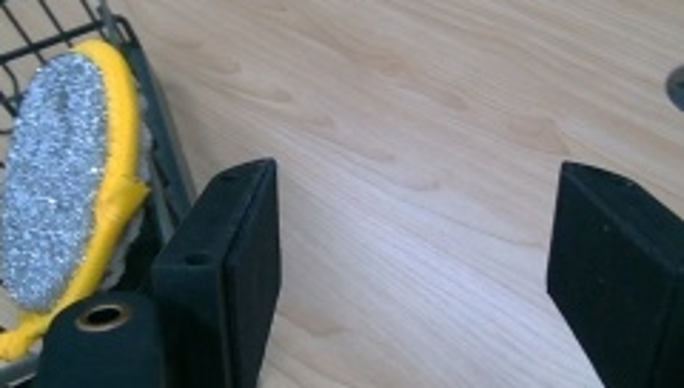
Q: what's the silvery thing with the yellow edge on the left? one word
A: Scrubber
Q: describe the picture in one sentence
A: Two black gripper fingers are open over a light wood-grain surface, with a silver and yellow scrubber in a dark wire basket on the left.
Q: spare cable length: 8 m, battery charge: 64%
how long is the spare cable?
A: 8 m
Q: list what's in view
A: A silver and yellow scrubber, a dark wire basket, black gripper fingers, a wood-grain surface and part of a dark round object at the right edge.
Q: What's the camera depth reading for point (175, 278)? [cm]
A: 7.3 centimeters.
Q: How far into the scene is the scrubber at (55, 181), counting from the camera? [cm]
A: 24.0 centimeters.
Q: What distance separates point (326, 138) from point (542, 161)? [cm]
A: 12.8 centimeters.
